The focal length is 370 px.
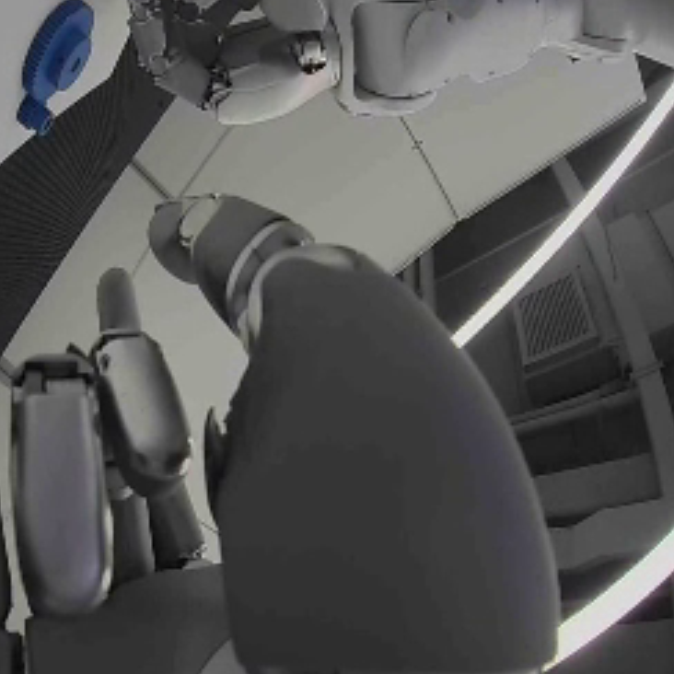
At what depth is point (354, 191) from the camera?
1.650 metres

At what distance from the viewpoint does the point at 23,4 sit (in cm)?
10.9

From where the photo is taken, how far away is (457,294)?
12.639 feet

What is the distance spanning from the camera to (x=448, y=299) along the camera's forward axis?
3917 millimetres

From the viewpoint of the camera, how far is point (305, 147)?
152.6 centimetres

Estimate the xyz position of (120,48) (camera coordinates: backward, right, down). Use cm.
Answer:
(-29.1, -20.2, -24.4)

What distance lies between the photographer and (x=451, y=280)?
395.4 centimetres

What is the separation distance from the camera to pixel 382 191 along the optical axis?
1.684 meters

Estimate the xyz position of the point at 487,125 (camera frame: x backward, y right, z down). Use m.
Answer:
(-1.628, 0.740, -0.767)

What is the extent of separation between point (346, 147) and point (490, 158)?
0.704 m

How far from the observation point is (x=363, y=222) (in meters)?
1.718

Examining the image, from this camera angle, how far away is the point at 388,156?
1625 millimetres

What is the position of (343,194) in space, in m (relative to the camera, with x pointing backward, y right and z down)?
(-1.645, 0.045, -0.506)
